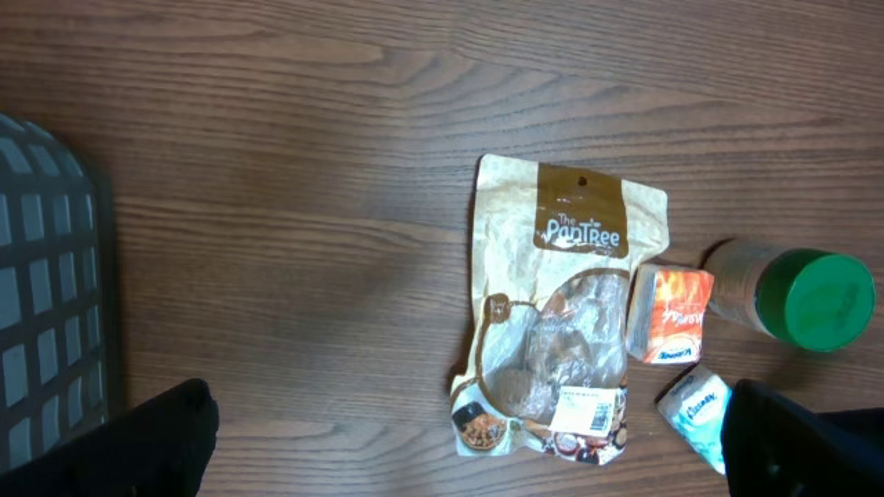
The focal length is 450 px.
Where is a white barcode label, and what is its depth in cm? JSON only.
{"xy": [584, 409], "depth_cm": 33.6}
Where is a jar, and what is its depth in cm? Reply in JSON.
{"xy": [796, 291], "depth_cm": 28.6}
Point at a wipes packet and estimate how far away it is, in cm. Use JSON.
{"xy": [692, 406], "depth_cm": 35.6}
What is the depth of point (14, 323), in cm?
20.3
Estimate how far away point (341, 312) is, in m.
0.337
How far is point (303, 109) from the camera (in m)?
0.315
